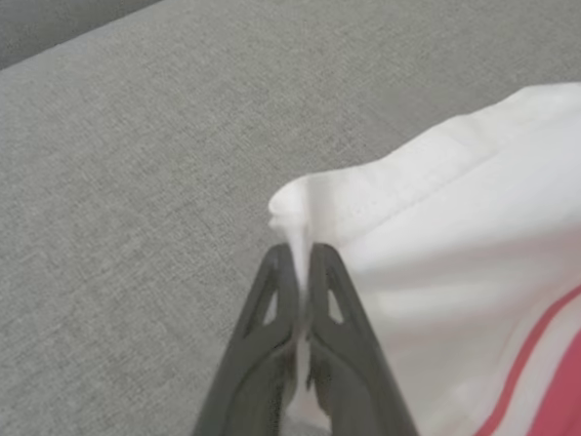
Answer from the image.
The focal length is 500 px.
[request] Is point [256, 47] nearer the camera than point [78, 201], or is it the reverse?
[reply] point [78, 201]
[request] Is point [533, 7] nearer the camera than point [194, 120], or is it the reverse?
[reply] point [194, 120]
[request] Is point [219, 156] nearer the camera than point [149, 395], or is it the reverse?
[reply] point [149, 395]
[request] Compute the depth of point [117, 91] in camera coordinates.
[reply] 22.2 centimeters
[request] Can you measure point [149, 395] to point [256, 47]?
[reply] 16.1 centimeters
